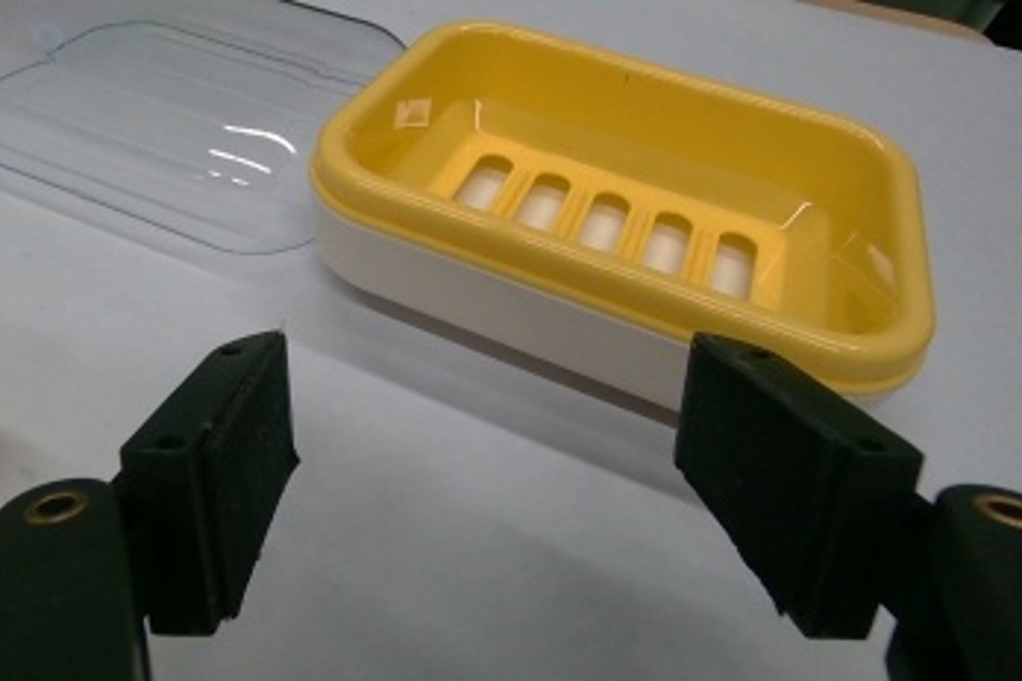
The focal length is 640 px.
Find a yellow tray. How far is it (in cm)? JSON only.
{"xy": [688, 206], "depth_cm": 17.7}
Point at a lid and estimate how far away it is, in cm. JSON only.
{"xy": [154, 104], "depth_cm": 20.6}
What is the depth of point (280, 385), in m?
0.093
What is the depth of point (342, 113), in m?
0.146
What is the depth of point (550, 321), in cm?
13.0
